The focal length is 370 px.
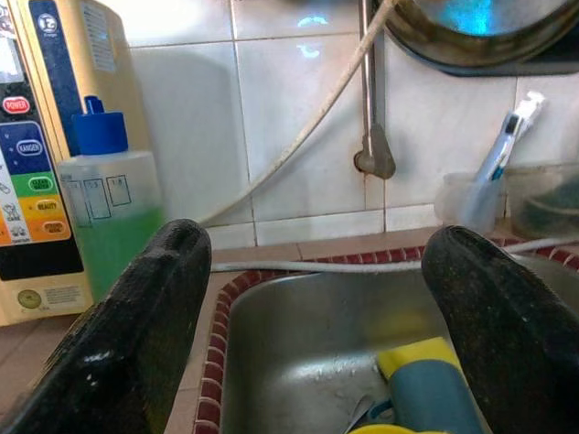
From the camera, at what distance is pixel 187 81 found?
1.493 feet

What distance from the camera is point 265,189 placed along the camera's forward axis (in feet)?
1.65

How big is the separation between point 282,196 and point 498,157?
280mm

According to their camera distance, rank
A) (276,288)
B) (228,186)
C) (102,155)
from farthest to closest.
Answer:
(228,186)
(276,288)
(102,155)

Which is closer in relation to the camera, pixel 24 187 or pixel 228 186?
pixel 24 187

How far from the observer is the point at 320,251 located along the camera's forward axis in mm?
497

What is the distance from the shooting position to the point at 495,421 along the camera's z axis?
0.240 feet

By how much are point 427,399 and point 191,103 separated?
42.6 cm

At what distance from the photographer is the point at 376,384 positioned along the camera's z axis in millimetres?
452

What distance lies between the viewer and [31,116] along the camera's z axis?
28.0cm

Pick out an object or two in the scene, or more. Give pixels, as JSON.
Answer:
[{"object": "cream water ionizer", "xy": [42, 163]}]

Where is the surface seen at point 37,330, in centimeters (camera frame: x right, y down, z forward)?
(-24.2, 10.9, 35.4)

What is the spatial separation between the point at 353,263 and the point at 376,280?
0.04 metres

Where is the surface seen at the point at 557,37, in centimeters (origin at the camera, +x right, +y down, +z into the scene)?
(31.6, -21.2, 42.8)

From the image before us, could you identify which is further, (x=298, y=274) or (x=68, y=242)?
(x=298, y=274)

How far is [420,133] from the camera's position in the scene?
1.663 ft

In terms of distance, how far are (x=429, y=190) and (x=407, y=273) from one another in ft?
0.47

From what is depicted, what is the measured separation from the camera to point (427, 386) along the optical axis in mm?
369
